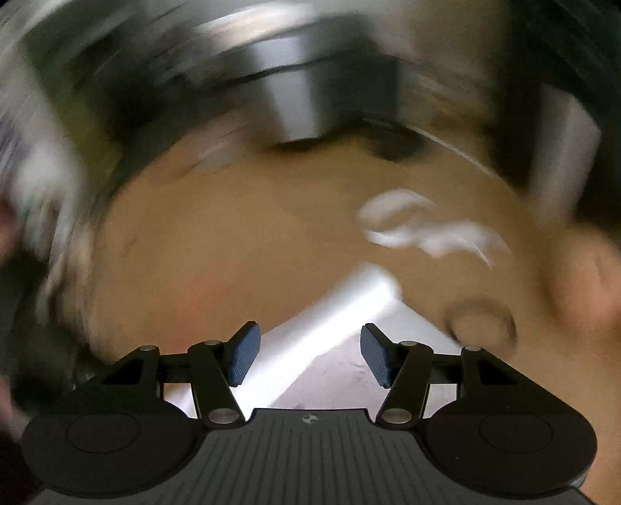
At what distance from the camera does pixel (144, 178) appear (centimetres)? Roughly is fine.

61 centimetres.

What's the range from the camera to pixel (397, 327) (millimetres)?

222 millimetres.

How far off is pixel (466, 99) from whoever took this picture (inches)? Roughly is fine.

15 inches.

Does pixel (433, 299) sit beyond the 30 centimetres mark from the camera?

No.

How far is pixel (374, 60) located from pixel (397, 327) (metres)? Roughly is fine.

0.31 metres.

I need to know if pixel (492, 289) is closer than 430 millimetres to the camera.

Yes.

